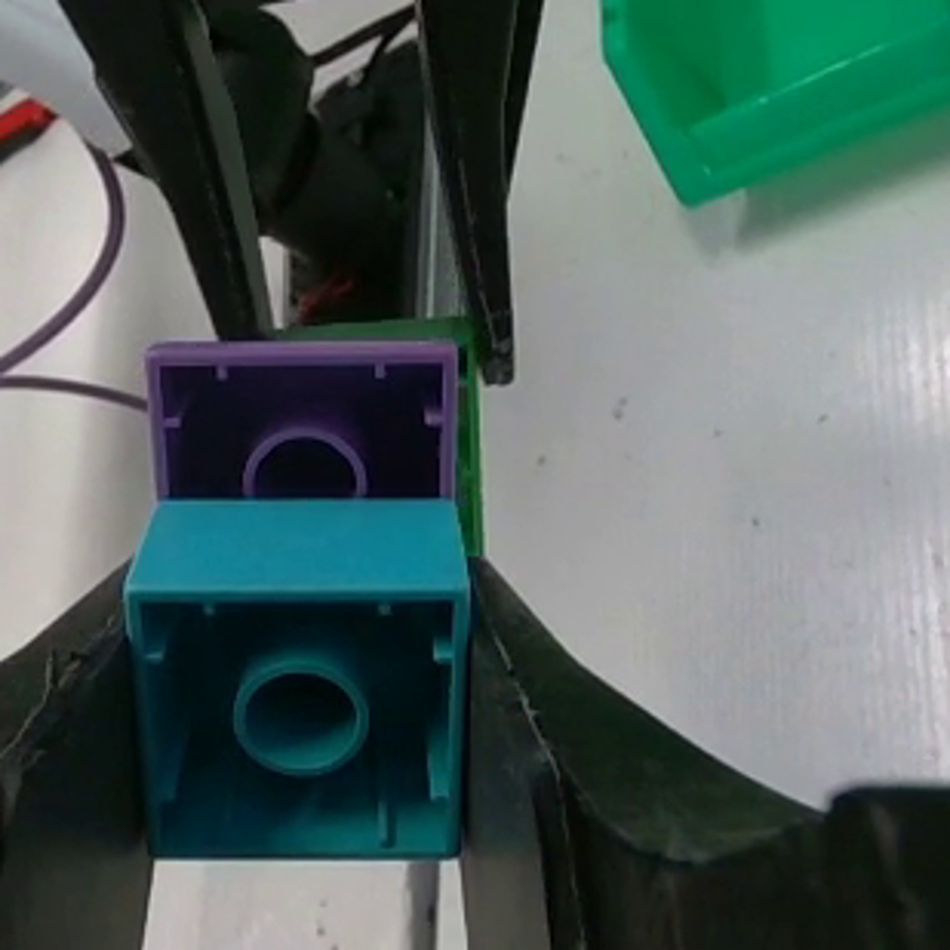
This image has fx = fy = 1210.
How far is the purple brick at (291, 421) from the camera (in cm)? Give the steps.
Actual size ≈ 3.1 cm
Edge pixels: (155, 421), (456, 421)
Size in the image = 456 − 155 = 301 px
Distance = focal length × actual size ÷ size in the image = 1210 × 3.1 ÷ 301 = 12.5 cm
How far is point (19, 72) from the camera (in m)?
0.49
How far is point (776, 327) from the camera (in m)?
0.44
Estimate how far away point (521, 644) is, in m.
0.11
